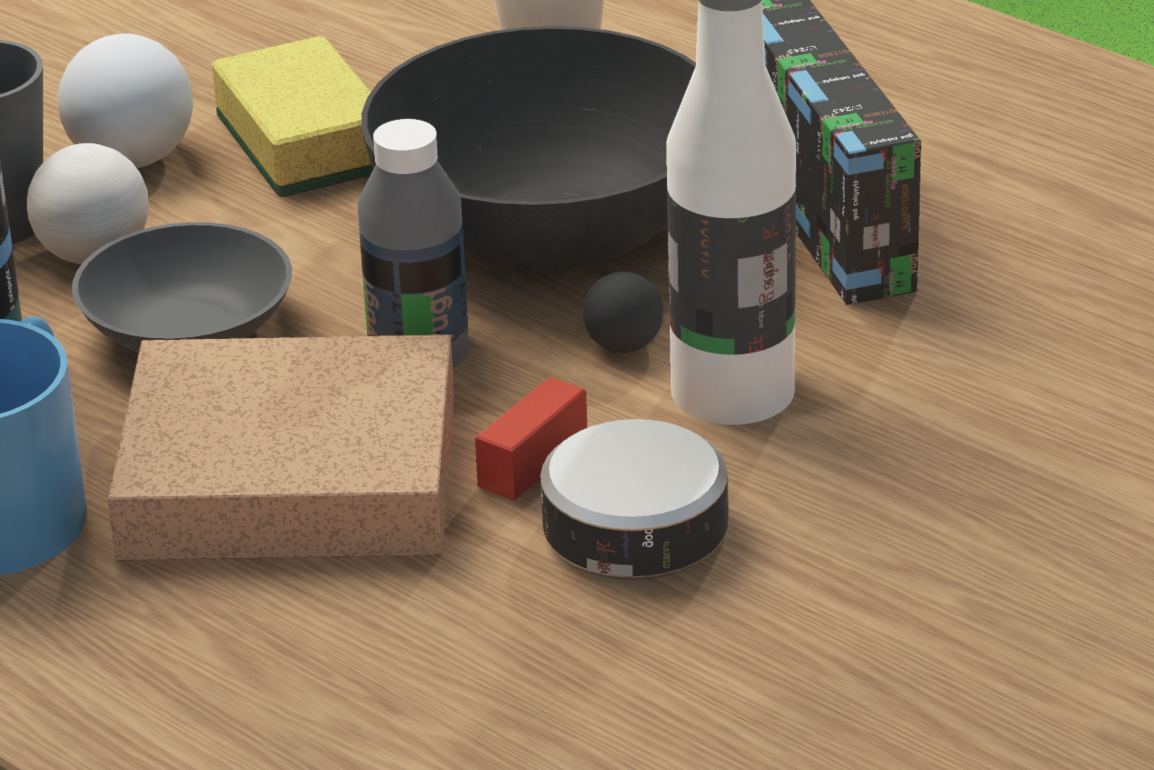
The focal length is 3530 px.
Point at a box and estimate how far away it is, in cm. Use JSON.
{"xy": [285, 448], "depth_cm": 162.0}
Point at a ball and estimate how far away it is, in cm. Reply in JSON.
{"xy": [86, 200], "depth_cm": 178.7}
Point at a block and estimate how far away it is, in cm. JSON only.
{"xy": [528, 437], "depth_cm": 163.4}
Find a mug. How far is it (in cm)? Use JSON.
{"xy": [37, 448], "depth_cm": 158.2}
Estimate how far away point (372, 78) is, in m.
1.99
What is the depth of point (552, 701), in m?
1.52
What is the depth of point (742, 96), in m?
1.60
